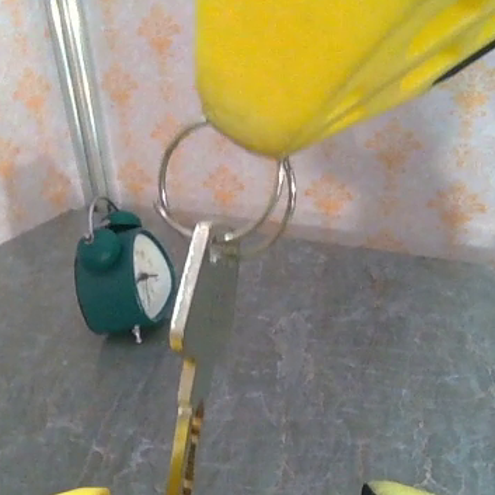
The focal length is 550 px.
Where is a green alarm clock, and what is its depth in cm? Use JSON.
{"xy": [126, 286], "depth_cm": 43.0}
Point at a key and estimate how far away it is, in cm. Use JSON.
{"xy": [204, 300], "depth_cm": 8.9}
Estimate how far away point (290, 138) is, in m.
0.072
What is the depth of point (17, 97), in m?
0.669
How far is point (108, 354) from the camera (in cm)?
45.2
